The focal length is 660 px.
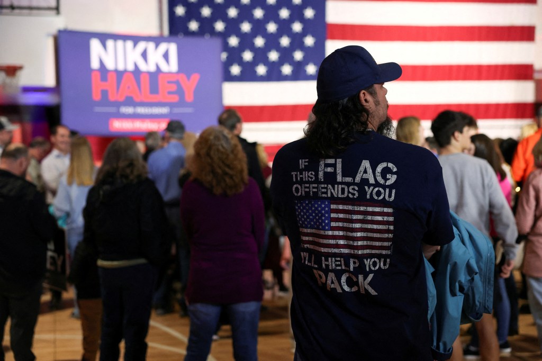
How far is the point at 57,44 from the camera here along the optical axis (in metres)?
7.55

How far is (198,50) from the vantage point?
8.41 metres

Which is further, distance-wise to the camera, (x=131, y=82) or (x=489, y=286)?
(x=131, y=82)

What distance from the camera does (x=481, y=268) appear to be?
2.54 m

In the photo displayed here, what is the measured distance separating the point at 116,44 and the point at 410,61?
451 cm

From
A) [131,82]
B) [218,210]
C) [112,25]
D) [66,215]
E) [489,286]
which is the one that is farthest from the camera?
[112,25]

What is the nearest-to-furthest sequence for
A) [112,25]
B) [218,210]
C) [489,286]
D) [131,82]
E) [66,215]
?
1. [489,286]
2. [218,210]
3. [66,215]
4. [131,82]
5. [112,25]

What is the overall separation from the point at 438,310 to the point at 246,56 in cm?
764

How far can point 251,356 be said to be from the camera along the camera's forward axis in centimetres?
366

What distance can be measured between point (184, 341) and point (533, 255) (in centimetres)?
289

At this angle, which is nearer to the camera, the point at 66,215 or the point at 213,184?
the point at 213,184

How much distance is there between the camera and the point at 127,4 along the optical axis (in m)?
9.67

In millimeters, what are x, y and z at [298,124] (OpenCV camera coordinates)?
(415, -834, 9836)

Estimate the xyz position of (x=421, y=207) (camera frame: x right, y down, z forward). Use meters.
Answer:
(0.42, 0.08, 1.84)

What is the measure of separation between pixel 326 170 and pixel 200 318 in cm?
194

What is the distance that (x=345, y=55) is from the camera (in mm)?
1927

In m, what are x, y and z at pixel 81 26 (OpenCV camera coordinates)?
(-2.73, -2.22, 9.48)

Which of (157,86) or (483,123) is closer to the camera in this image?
(157,86)

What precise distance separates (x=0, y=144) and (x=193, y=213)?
4217 mm

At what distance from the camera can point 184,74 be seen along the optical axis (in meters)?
8.35

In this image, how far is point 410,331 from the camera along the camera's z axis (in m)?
1.90

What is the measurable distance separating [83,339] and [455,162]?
8.75 feet

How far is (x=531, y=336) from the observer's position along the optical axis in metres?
5.42
